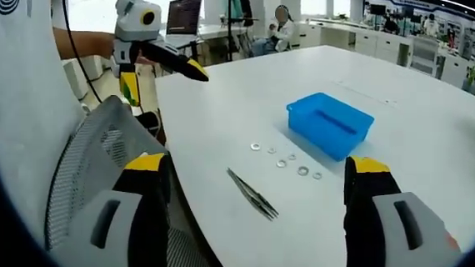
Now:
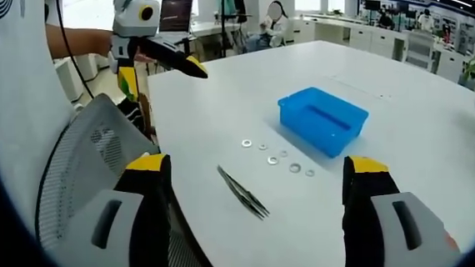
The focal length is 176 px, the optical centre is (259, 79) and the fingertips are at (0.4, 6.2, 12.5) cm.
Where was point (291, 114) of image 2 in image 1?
[299, 119]
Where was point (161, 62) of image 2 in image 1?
[163, 66]
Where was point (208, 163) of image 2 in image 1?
[217, 165]
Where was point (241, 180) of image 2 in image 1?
[250, 182]
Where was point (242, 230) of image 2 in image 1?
[251, 231]
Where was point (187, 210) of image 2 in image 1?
[196, 212]
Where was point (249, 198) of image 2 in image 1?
[259, 199]
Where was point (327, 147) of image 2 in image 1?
[334, 151]
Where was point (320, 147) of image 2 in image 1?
[327, 151]
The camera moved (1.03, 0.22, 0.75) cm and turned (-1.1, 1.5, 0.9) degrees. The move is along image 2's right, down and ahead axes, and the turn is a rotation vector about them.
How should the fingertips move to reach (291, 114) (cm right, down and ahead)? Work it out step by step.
Match in image 1: (299, 119)
Lens distortion: small
Corrected for the turn = (299, 119) rotated by (1.1, -1.5, -0.9) degrees = (295, 115)
Disparity in x = 295 - 291 = 4 px, too small to triangulate
Depth by eye ≈ 35.0 cm
Right of the camera ≈ 6.5 cm
Down from the camera ≈ 7.2 cm
From the fingertips = (right, down, depth) - fingertips = (6.5, 7.2, 35.0) - (0.4, 6.2, 12.5) = (6.1, 1.0, 22.5) cm
Between the fingers? no
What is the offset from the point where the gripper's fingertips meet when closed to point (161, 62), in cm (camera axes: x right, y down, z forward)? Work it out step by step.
Match in image 1: (163, 66)
Lens distortion: too large to triangulate
Depth by eye ≈ 26.4 cm
Right of the camera ≈ -16.5 cm
Down from the camera ≈ -2.8 cm
From the fingertips = (right, down, depth) - fingertips = (-16.5, -2.8, 26.4) - (0.4, 6.2, 12.5) = (-16.9, -9.0, 13.9) cm
Between the fingers? no
